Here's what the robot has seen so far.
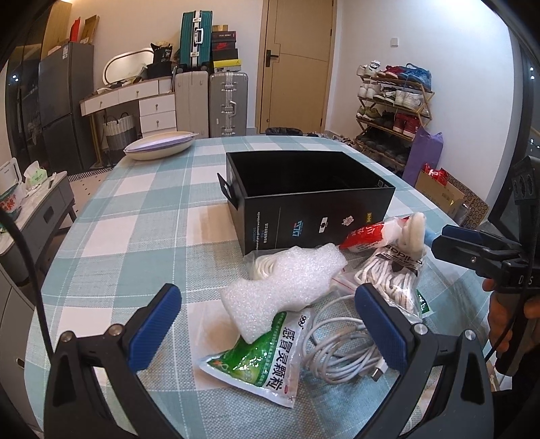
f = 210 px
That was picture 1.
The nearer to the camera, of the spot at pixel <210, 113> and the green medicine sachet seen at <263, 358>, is the green medicine sachet seen at <263, 358>.
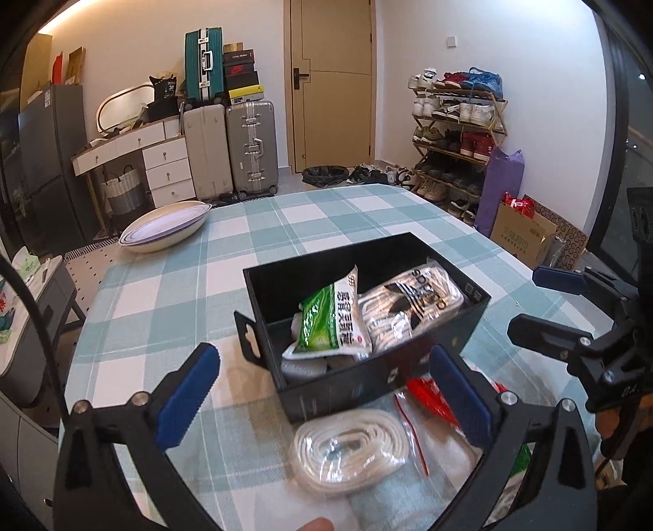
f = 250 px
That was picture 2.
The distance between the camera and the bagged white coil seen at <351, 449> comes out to 5.3 in.
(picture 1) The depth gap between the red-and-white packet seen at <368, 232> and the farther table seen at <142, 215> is 2.5 in.
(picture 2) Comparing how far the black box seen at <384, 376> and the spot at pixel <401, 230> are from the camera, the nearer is the black box seen at <384, 376>.
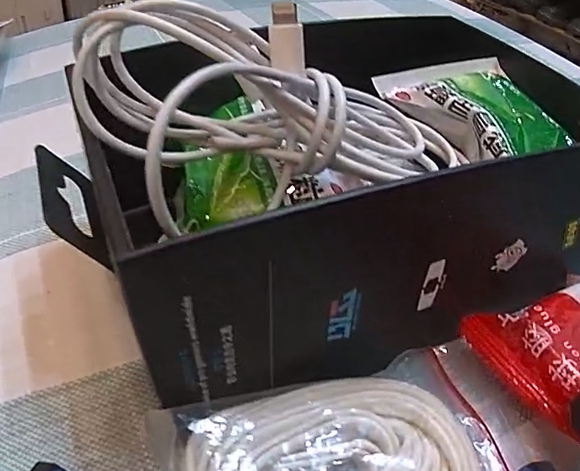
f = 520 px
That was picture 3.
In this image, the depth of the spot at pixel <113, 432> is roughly 5.6 in.
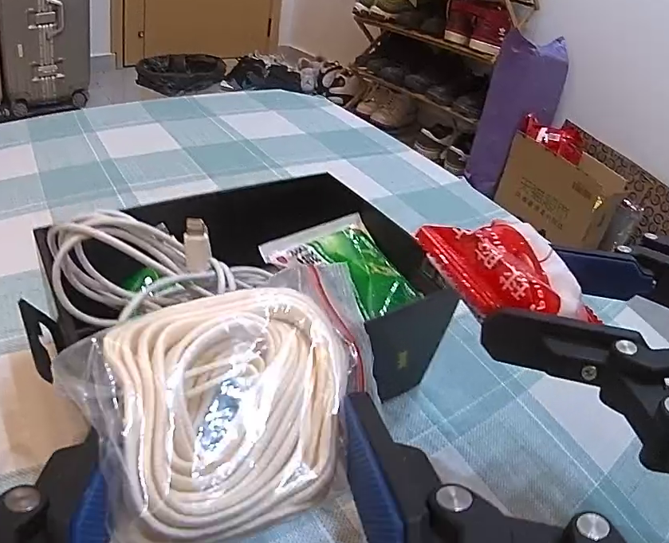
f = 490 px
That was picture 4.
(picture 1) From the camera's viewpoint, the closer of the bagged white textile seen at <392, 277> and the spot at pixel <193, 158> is the bagged white textile seen at <392, 277>.
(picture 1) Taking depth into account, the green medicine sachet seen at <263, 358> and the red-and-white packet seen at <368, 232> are 5.8 in apart.
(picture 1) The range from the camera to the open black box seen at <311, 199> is 7.0 in.
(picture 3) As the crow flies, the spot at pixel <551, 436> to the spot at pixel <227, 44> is 5.9 in.
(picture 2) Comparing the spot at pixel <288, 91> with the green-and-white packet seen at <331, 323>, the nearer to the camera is the green-and-white packet seen at <331, 323>.
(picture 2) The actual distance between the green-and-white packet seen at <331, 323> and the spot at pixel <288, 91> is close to 92.1 in.
